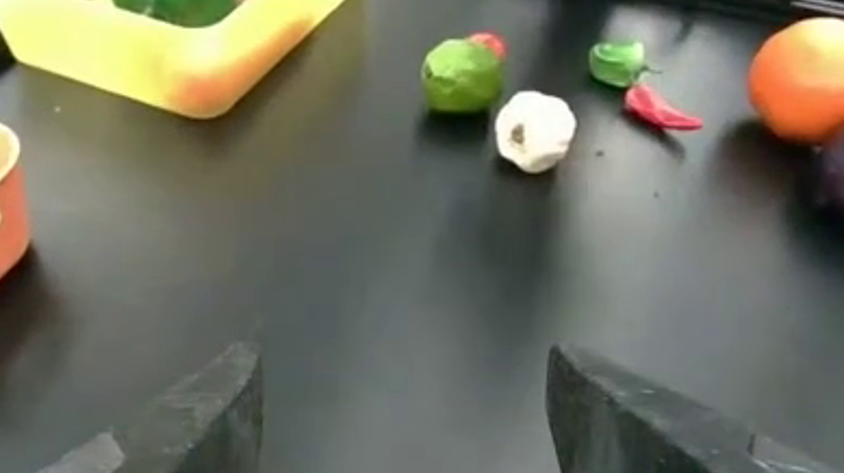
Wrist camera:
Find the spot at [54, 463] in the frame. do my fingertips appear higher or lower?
higher
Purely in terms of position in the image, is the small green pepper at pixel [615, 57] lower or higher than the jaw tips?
higher
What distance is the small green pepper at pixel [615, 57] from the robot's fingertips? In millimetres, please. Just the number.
422
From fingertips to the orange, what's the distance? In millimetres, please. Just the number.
412
